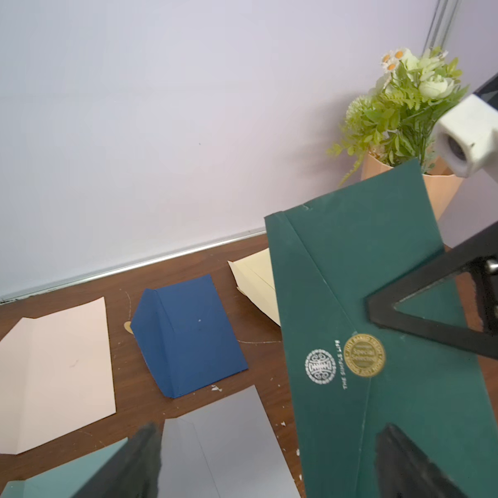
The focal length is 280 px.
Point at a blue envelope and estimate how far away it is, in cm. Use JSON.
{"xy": [180, 327], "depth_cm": 46.9}
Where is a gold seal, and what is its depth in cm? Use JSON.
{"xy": [363, 351], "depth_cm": 16.9}
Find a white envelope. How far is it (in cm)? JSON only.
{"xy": [45, 374], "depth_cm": 40.8}
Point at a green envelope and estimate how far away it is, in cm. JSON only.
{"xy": [355, 237], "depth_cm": 18.3}
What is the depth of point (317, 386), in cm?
17.0
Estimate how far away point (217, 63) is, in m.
0.460
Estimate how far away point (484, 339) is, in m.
0.134
